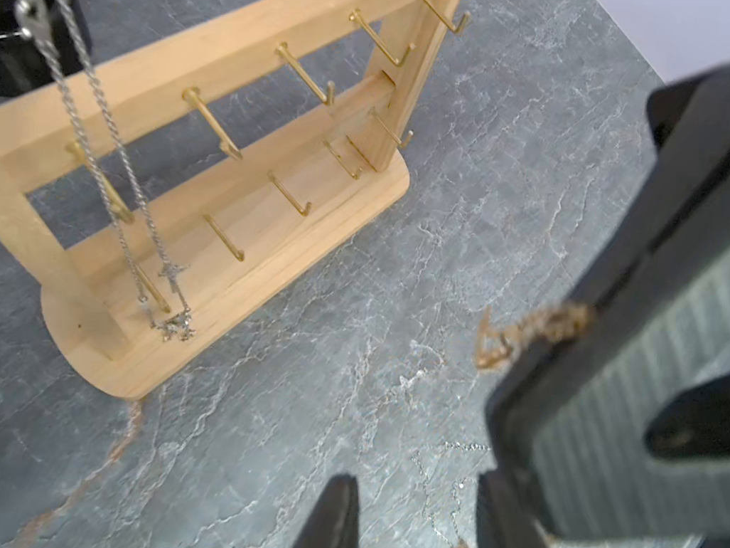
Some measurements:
[request] To drag the brass hook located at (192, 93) toward the middle of the image, which side of it do you hold, right or left?
[reply] Right.
[request] If the camera were level and pointing due south, would the brass hook be toward the east or west?
[reply] East.
